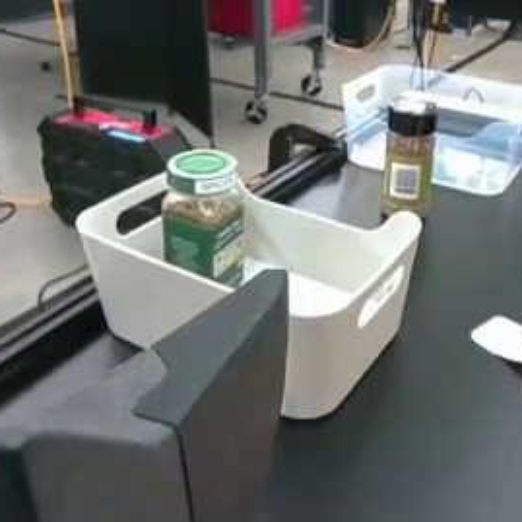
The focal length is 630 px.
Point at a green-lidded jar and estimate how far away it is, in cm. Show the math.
Pixel: (204, 214)
Opposite edges: (162, 218), (243, 218)
Size in pixels = 243 - 162 = 81 px
Actual size ≈ 5.3 cm
Depth = focal length · actual size / size in pixels = 630 · 5.3 / 81 = 41.2 cm
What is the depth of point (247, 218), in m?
0.492
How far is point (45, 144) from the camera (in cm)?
208.8
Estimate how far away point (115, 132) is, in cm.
195.9
